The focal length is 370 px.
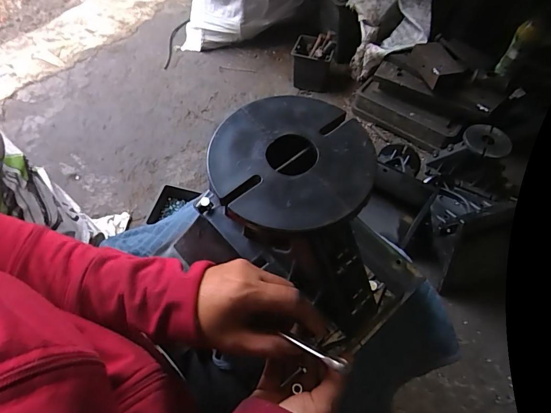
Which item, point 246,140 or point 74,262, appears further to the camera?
point 74,262

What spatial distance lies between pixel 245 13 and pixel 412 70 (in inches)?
24.95

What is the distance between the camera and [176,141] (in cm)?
117.3

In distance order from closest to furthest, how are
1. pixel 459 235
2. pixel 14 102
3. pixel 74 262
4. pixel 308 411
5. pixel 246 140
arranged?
pixel 246 140, pixel 308 411, pixel 74 262, pixel 459 235, pixel 14 102

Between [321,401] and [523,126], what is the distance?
1092 mm

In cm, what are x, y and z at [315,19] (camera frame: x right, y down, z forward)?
(15.6, -72.3, 144.3)

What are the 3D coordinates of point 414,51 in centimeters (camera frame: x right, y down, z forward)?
(43.4, -48.3, 116.0)

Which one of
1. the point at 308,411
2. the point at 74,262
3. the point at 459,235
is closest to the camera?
the point at 308,411

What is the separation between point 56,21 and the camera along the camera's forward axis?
5.340ft

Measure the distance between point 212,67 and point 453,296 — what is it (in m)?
1.095

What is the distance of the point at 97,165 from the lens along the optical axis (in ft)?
3.629

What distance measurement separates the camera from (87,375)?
0.647 feet

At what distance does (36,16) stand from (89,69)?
0.754 metres

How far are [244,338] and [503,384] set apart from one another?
0.765m

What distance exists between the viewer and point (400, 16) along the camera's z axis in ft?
4.150

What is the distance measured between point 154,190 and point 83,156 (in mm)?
266

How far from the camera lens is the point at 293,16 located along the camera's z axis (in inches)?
57.17

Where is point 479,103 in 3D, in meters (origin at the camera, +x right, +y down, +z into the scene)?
(0.591, -0.298, 1.083)

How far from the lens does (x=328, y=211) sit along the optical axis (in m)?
0.238

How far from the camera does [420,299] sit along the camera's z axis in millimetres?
455

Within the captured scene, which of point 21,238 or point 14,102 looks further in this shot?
point 14,102

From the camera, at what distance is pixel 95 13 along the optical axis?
1.658 metres

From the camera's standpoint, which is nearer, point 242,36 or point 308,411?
point 308,411
